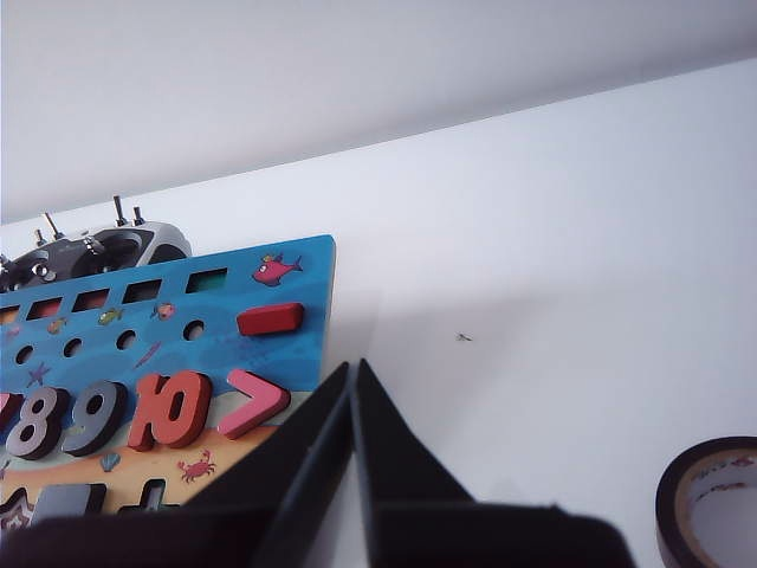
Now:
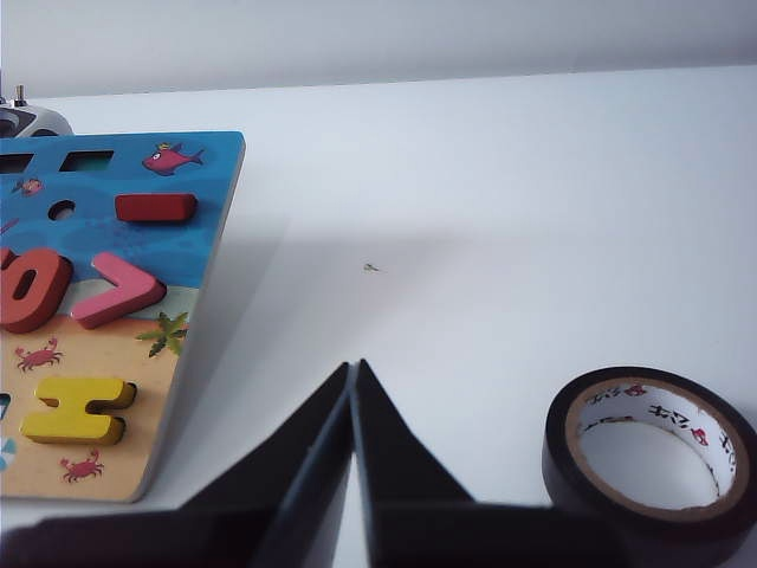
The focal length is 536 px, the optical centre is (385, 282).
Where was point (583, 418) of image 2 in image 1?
[693, 494]
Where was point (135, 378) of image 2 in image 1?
hidden
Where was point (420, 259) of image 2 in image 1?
[509, 323]
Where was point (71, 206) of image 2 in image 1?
[200, 324]
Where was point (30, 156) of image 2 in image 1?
[159, 282]
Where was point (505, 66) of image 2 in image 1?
[567, 88]
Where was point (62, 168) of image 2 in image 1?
[187, 290]
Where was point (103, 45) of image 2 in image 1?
[192, 138]
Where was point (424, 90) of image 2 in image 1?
[488, 130]
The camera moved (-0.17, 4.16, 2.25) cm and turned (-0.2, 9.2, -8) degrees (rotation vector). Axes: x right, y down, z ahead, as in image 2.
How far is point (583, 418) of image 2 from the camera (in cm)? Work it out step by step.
Same point in image 1: (693, 494)
Lens distortion: small
Corrected for the turn = (693, 494) rotated by (0.2, -9.2, 8) degrees = (558, 509)
Parallax in y = 509 - 418 = 91 px
Pixels from centre = 509 - 282 = 227 px
Depth = (focal length × move down - pixels from centre × move ahead) / parallax = (536 × 4.16 - 227 × 2.25) / 91 = (2229.76 - 510.75) / 91 = 1719.01 / 91 = 18.9 cm
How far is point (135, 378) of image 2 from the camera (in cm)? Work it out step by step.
Same point in image 1: hidden, so can't triangulate
Depth ≈ 20.9 cm
